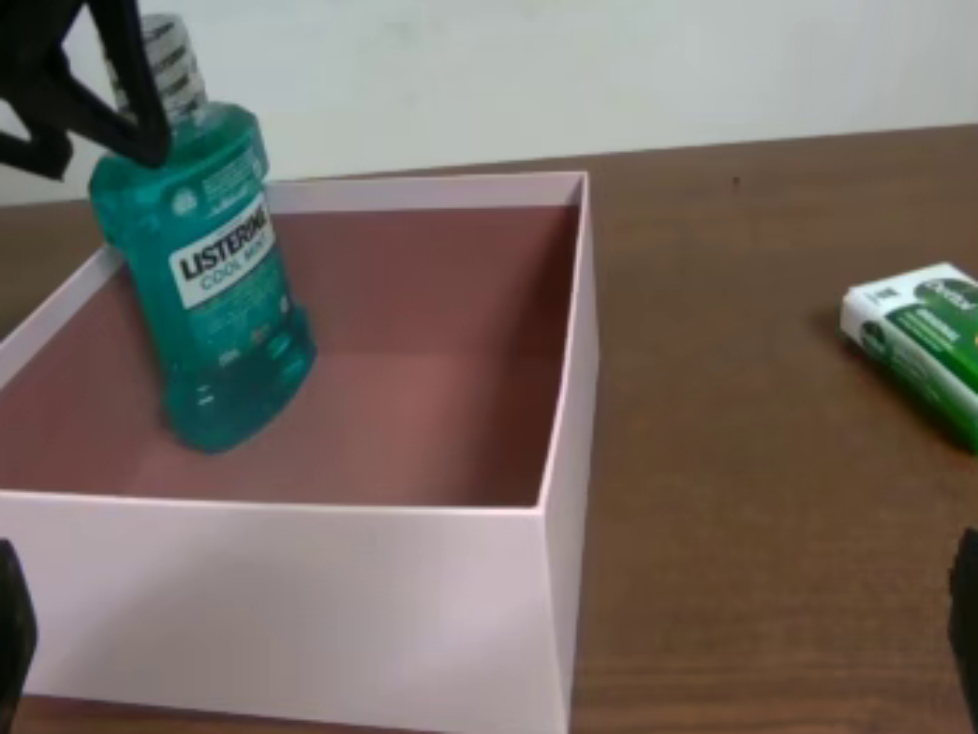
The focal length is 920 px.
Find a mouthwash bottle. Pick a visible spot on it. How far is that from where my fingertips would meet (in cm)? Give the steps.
Where the fingertips would meet: at (464, 590), depth ≈ 9.5 cm
Mouthwash bottle: at (184, 212), depth ≈ 34.0 cm
Forward = object depth − fingertip depth = 34.0 − 9.5 = 24.5 cm
Right of the fingertips ≈ -10.5 cm
Down from the fingertips ≈ -5.1 cm
Total distance = √(forward² + right² + down²) = √(24.5² + (-10.5)² + (-5.1)²) = 27.1 cm
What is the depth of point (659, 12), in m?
0.582
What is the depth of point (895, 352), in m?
0.371
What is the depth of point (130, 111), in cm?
29.9
